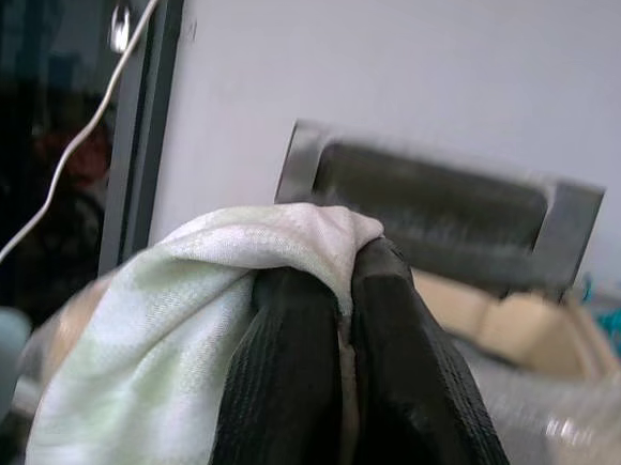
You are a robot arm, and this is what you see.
The distance between the lens and pixel (x=538, y=463) is 27.7cm.
Pixel (x=84, y=349) is at a depth of 9.3cm.
Pixel (x=380, y=310) appears at a camera distance of 6.7cm.
Between pixel (x=252, y=106) and pixel (x=144, y=326), the greater distance from the camera belongs to pixel (x=252, y=106).
Seen from the camera, pixel (x=188, y=166) lies at a depth of 90.5cm.
